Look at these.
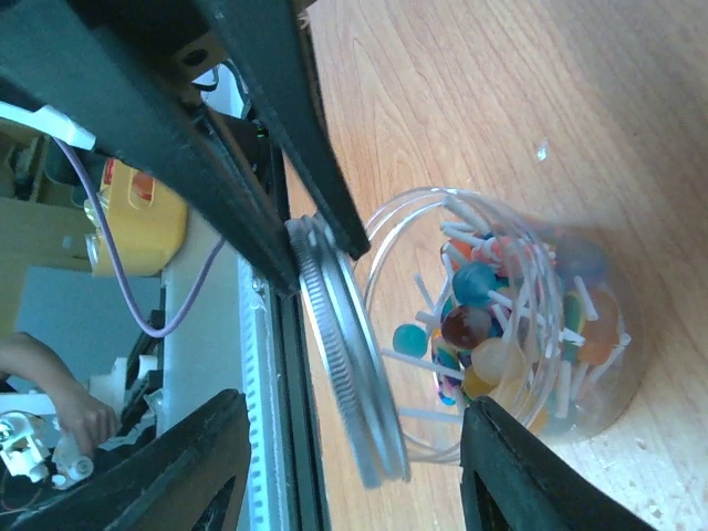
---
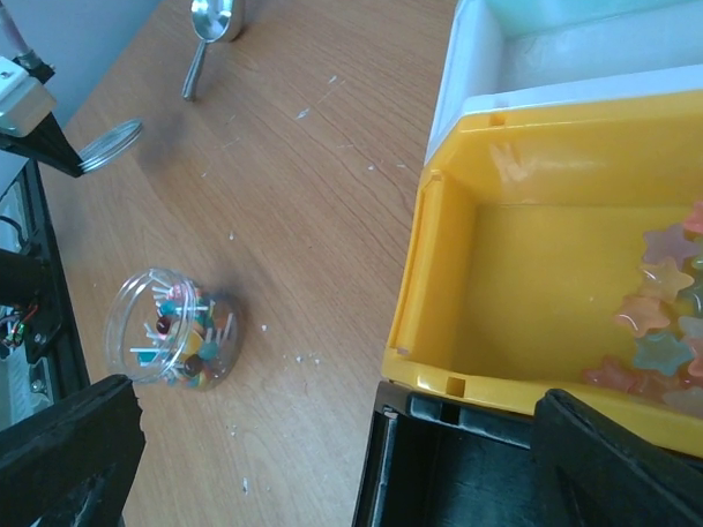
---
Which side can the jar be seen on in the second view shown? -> left
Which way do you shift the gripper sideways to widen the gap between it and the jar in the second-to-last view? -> left
